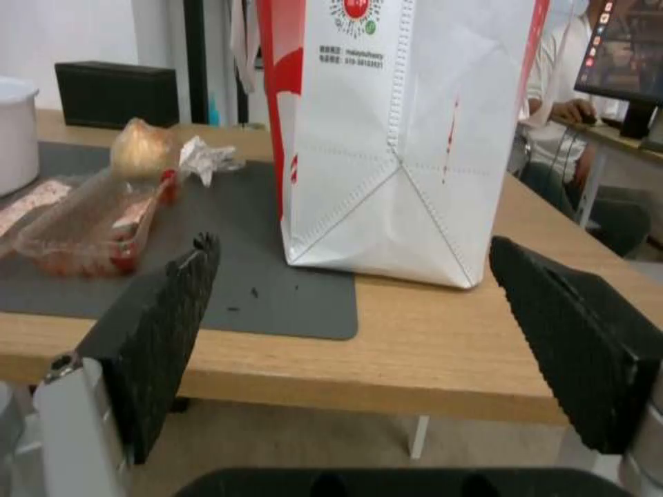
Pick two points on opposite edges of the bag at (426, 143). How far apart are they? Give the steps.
Actual size: about 23.6 cm
Edges: (273, 143), (511, 143)
Apparent size = 511 - 273 = 238 px
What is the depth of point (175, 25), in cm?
96.3
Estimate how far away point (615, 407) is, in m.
0.074
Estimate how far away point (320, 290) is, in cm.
34.1
